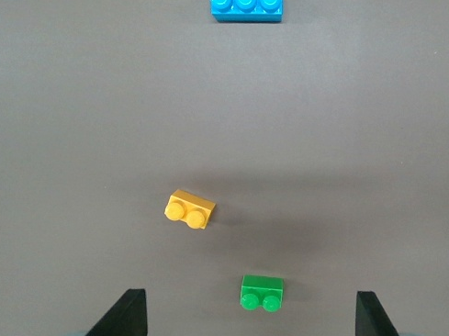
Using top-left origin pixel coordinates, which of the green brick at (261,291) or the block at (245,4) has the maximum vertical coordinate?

the green brick

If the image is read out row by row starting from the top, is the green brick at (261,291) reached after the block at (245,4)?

yes

